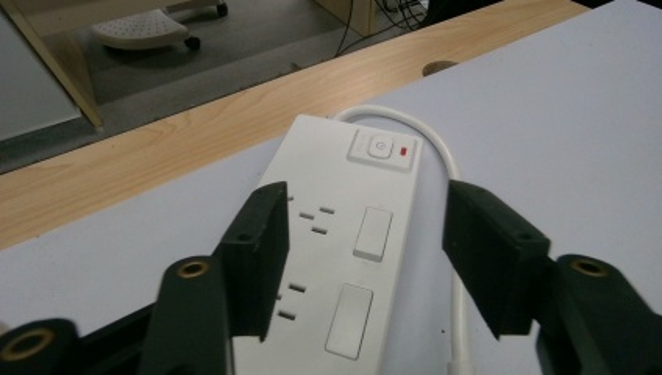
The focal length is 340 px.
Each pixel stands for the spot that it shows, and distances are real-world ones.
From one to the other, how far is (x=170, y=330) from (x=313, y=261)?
11.0 centimetres

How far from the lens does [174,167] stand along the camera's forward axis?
10.37 inches

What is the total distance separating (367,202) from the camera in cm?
18.1

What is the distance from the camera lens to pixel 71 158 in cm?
27.1

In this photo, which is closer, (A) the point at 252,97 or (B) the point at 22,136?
(A) the point at 252,97

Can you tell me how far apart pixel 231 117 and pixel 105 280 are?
6.48 inches

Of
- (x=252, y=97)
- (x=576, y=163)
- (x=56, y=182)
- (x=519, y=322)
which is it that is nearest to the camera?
(x=519, y=322)

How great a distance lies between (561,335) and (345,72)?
31.1 centimetres

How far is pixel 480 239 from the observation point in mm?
84

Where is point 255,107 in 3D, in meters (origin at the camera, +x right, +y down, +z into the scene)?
(-0.069, -0.073, 0.308)

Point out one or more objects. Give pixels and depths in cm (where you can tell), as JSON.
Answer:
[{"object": "white cord", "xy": [456, 313]}, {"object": "strip", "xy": [344, 235], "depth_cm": 16.9}, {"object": "switch", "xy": [380, 147], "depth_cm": 20.3}]

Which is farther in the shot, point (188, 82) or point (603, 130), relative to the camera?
point (188, 82)

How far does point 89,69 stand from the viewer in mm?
1480

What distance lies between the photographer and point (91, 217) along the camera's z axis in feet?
0.690

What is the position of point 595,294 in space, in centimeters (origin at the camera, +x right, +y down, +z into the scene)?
(4.6, 1.9, 5.9)

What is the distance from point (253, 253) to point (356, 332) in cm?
8.8

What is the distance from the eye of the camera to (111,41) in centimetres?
146.3

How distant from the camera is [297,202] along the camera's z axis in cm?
18.2
